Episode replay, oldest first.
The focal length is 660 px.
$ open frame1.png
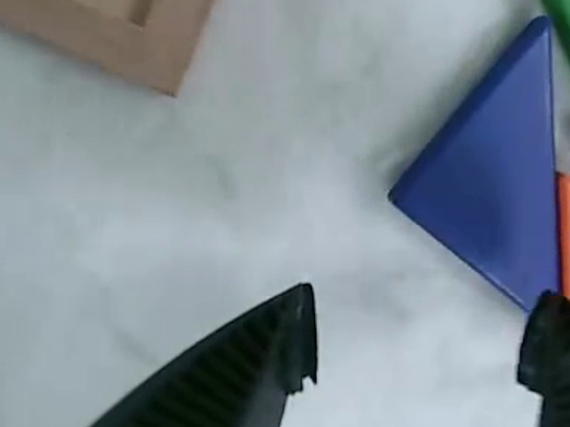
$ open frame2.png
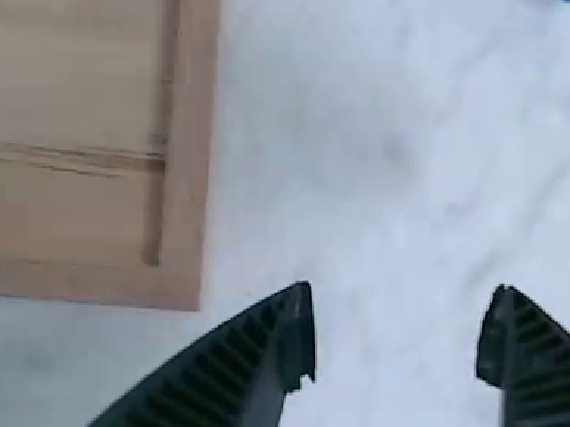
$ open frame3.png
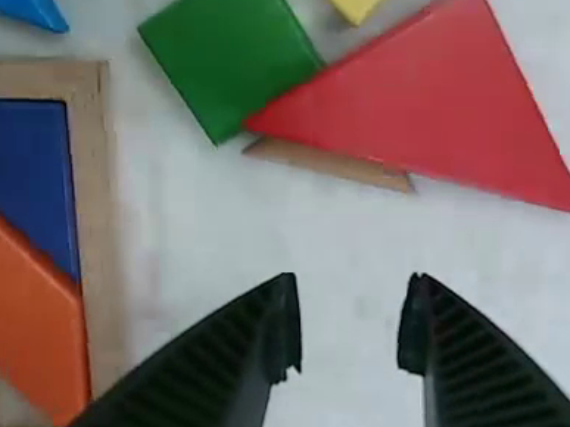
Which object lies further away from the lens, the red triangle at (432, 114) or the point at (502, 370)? Of the red triangle at (432, 114) and the point at (502, 370), the more remote from the camera is the red triangle at (432, 114).
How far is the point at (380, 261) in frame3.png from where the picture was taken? The distance from the camera to the point at (380, 261) in frame3.png comes out to 18.7 centimetres.
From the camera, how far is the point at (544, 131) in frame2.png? Looking through the camera, the point at (544, 131) in frame2.png is about 15.9 centimetres away.
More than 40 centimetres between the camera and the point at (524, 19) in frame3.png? no
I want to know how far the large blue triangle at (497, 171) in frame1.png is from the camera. The image puts the large blue triangle at (497, 171) in frame1.png at a depth of 12.6 centimetres.
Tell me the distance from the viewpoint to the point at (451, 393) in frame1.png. The distance from the camera to the point at (451, 393) in frame1.png is 14.9 centimetres.
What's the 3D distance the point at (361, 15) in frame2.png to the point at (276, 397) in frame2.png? The estimated distance from the point at (276, 397) in frame2.png to the point at (361, 15) in frame2.png is 9.4 centimetres.
